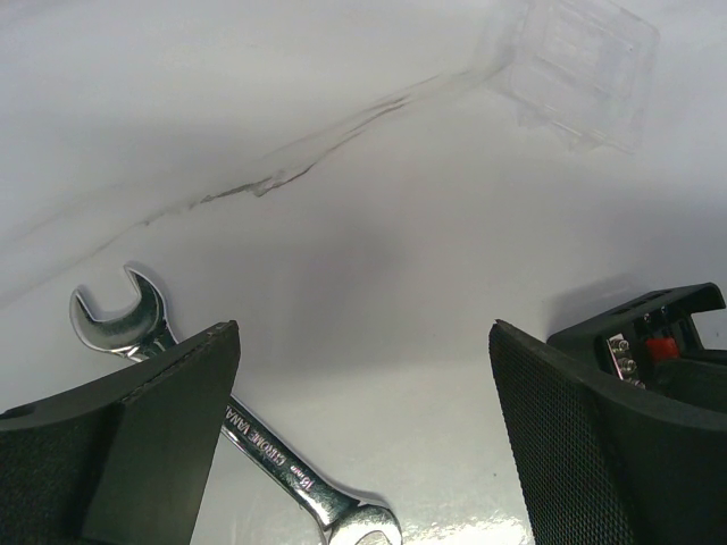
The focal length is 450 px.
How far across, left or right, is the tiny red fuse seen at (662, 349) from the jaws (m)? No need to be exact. right by 0.15
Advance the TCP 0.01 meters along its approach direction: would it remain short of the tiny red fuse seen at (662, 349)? yes
